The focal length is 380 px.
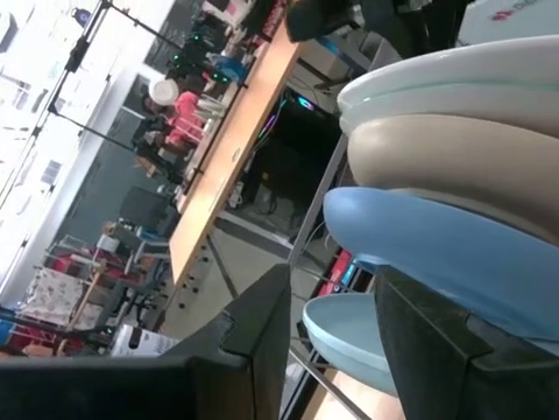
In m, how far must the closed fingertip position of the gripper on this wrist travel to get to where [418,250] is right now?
0.101

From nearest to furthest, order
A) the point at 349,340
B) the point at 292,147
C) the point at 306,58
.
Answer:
the point at 349,340 → the point at 292,147 → the point at 306,58

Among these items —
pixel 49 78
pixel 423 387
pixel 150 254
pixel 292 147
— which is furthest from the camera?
pixel 150 254

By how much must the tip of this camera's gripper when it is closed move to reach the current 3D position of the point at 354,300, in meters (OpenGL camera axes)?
(0.046, -0.054, -0.198)

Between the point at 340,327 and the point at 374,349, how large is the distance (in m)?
0.044

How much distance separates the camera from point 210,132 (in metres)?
2.538

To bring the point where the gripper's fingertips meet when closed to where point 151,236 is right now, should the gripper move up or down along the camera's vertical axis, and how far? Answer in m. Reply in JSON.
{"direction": "down", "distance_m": 0.254}

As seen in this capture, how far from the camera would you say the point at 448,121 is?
195mm

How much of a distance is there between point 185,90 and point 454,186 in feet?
9.927

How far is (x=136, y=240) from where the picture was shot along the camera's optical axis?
4.172m

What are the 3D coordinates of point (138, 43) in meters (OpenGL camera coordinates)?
(-1.350, 1.590, -3.682)

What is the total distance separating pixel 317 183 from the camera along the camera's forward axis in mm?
2488

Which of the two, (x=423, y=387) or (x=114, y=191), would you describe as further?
(x=114, y=191)

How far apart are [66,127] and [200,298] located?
2143mm

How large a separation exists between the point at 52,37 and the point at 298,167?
2815 mm

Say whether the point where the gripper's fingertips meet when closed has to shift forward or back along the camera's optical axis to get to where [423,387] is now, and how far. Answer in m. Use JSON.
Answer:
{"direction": "back", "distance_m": 0.036}

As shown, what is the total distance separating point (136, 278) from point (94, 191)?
1.038 meters

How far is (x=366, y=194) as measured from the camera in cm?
20.9

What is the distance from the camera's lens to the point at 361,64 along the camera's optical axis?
216.2 centimetres

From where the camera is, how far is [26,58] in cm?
356.9

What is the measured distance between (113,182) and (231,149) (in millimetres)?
2459

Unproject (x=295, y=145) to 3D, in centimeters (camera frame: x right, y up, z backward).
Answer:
(10.8, 42.7, -250.4)

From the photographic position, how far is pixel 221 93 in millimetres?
2667

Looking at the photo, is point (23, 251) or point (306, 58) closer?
point (306, 58)

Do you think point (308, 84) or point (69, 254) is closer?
point (308, 84)

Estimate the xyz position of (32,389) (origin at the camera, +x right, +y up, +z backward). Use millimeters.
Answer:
(-23, -17, -36)

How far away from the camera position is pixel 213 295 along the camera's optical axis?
370.3 centimetres
